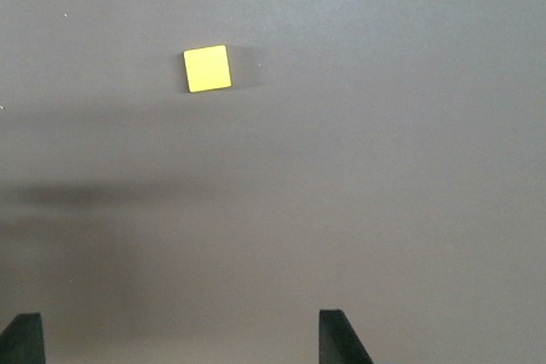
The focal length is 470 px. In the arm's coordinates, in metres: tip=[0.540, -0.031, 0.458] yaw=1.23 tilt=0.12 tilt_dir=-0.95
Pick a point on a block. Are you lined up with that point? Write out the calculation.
Block: pixel (207, 69)
Going straight down, the gripper lands at: (223, 119)
Error right in the picture ≈ -0.019 m
Error up in the picture ≈ 0.068 m
Picture right, in the arm's axes = (cos(yaw), sin(yaw)) = (cos(1.23), sin(1.23)) = (0.334, 0.942)
Picture up, in the arm's axes = (-sin(yaw), cos(yaw)) = (-0.942, 0.334)
Move = error right · picture right + error up · picture up = -0.019 · (0.334, 0.942) + 0.068 · (-0.942, 0.334) = (-0.070, 0.005) m
Target = tip + move = (0.540, -0.031) + (-0.070, 0.005) = (0.470, -0.026) m
Distance to move = √((-0.070)² + 0.005²) = 0.070 m
Lined up (within 0.02 m)? 0.070 ≥ 0.02, so no
